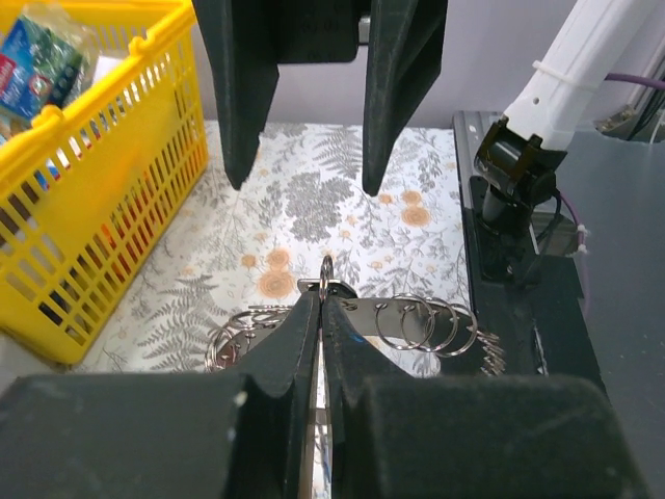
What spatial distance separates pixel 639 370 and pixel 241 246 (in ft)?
1.569

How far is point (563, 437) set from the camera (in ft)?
0.099

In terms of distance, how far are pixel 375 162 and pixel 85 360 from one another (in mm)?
451

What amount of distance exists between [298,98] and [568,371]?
615 mm

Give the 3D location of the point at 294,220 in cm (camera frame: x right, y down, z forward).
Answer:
(-4.3, -4.6, 58.7)

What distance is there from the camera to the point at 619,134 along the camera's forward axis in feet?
2.234

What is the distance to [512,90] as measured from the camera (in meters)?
0.711

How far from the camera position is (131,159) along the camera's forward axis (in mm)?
466

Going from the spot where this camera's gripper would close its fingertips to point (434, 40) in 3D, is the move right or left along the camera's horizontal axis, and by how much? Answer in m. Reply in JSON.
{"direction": "right", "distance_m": 0.047}

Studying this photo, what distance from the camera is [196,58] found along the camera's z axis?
73.0cm

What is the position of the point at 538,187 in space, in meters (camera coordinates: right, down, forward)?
(0.238, -0.073, 0.450)

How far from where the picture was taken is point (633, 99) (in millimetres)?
666

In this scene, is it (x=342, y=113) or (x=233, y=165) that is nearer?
(x=233, y=165)

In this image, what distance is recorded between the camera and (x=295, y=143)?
0.715 metres

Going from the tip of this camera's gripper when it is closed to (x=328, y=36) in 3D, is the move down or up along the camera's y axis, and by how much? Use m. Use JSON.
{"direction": "up", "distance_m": 0.115}

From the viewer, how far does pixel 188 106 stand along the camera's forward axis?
0.574 meters

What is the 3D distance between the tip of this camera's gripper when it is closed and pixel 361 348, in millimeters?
59

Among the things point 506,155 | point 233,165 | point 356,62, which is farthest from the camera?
point 356,62

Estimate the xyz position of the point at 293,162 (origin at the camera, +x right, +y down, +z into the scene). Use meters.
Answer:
(-0.051, -0.151, 0.679)

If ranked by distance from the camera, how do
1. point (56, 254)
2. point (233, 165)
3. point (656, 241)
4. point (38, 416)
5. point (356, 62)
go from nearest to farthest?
point (38, 416) < point (233, 165) < point (56, 254) < point (656, 241) < point (356, 62)

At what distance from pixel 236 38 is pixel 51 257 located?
331 mm

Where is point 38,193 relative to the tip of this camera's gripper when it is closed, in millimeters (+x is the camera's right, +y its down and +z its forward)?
(-244, -69, 197)

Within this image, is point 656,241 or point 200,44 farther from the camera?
point 200,44

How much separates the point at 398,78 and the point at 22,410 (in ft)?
0.454

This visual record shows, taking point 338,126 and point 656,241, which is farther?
point 338,126

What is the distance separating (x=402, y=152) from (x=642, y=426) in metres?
0.482

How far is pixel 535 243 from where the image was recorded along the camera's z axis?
20.82 inches
